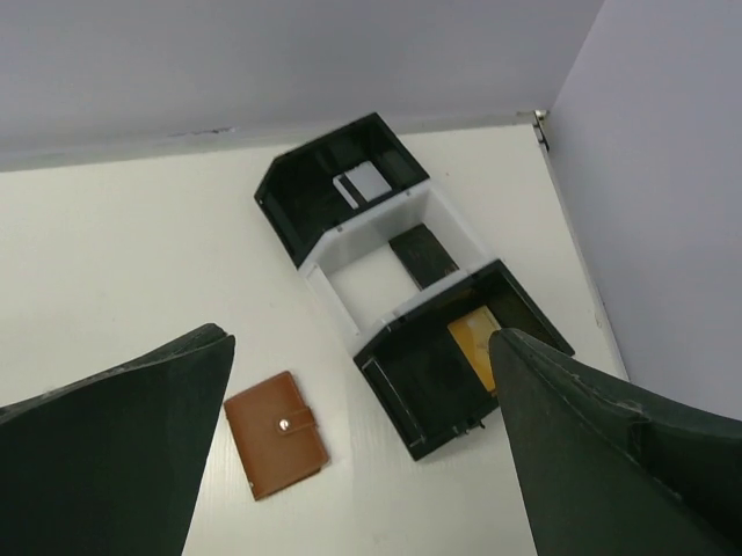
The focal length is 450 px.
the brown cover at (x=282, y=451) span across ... 81 mm.
